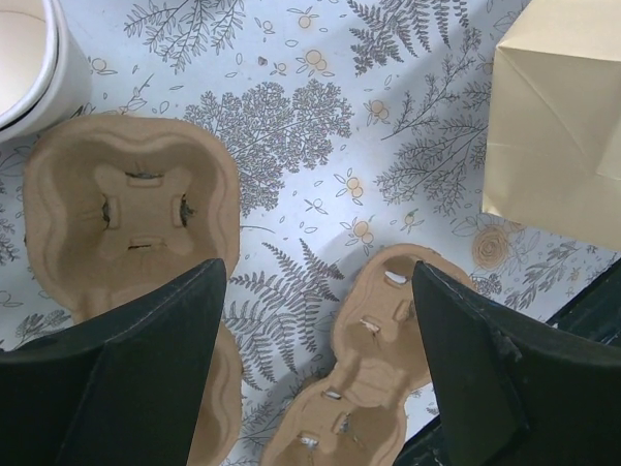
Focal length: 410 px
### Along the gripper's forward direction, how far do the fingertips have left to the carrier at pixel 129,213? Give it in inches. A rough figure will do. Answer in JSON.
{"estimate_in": 3}

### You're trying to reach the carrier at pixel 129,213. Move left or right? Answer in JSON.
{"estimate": "left"}

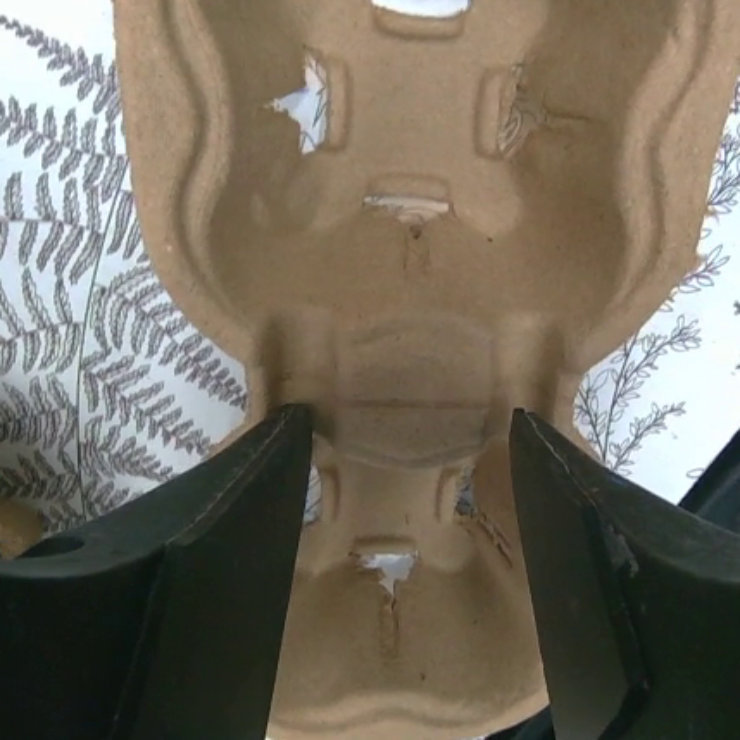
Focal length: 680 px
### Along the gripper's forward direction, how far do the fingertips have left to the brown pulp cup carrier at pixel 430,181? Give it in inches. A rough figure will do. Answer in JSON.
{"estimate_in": 2}

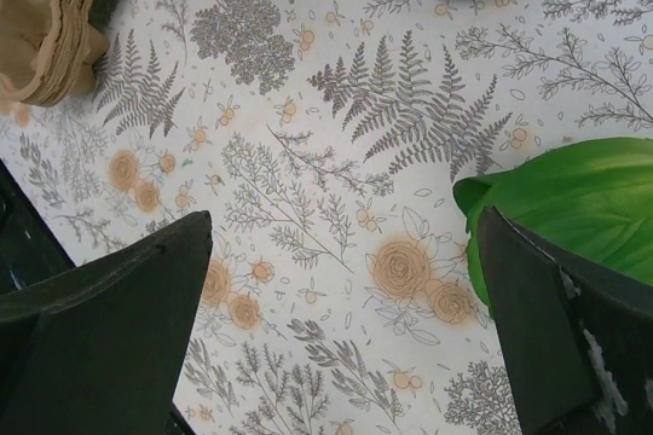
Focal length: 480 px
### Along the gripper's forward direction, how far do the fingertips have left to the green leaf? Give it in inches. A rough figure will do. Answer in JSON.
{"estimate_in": 2}

